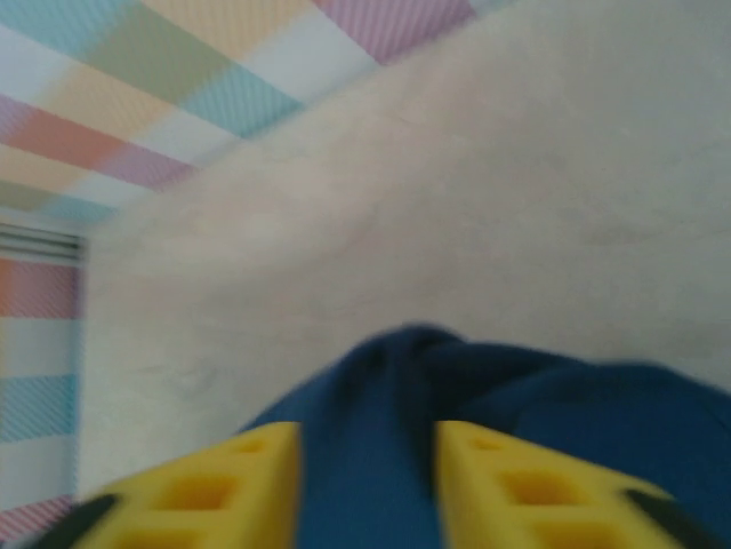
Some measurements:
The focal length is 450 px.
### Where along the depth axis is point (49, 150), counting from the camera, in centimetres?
About 47.0 cm

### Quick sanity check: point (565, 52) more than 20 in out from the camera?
No

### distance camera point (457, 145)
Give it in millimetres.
About 328 mm

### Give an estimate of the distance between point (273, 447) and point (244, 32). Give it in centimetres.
About 34.7 cm

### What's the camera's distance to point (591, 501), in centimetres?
About 6.1 cm

